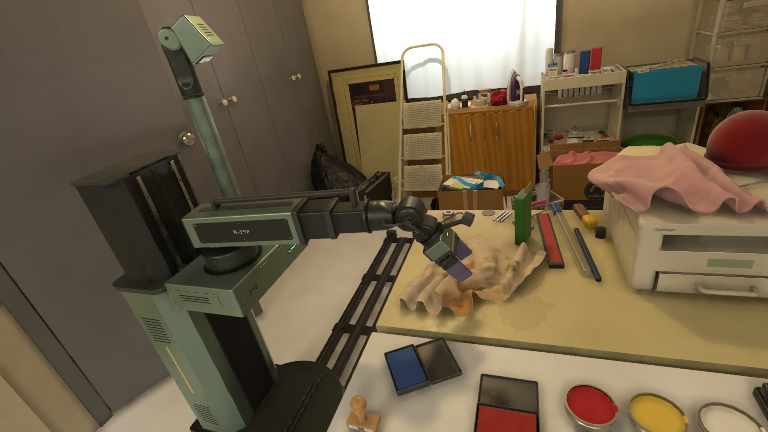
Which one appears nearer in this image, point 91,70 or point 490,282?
point 490,282

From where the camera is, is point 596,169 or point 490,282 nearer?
point 490,282

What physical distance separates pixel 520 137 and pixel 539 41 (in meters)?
0.714

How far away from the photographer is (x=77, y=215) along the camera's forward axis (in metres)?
1.528

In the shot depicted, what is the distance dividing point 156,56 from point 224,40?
0.954m

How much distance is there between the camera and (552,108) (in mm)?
2992

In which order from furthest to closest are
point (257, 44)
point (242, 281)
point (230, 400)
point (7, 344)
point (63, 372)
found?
point (257, 44)
point (63, 372)
point (7, 344)
point (230, 400)
point (242, 281)

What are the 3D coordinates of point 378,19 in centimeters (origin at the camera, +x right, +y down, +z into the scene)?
(-4.5, -160.6, 309.7)

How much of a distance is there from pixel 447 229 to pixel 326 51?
301.9 cm

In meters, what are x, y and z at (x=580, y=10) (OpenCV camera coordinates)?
(1.412, -1.476, 2.722)

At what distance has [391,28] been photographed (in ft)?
10.159

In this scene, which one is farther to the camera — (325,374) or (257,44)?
(257,44)

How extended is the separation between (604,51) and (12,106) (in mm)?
3380

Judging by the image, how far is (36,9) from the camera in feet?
4.349

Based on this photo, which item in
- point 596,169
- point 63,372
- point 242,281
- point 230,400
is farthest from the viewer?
point 63,372

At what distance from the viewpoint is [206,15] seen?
2306mm

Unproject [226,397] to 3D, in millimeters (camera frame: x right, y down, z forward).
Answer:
(-517, 595, 1243)

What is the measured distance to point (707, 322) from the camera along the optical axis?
812mm

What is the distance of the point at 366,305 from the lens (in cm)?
214.4

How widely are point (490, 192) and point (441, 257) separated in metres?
1.619

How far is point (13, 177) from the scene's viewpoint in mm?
1371

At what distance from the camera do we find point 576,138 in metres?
2.841

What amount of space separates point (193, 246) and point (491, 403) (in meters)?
0.819
